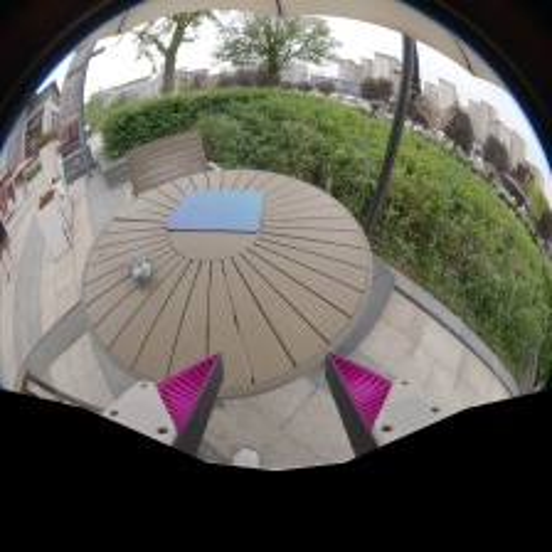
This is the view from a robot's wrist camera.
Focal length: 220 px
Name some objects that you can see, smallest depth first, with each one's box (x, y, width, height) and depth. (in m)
blue laptop: [165, 190, 99, 42]; 0.584 m
brown wooden chair: [126, 131, 93, 66]; 0.990 m

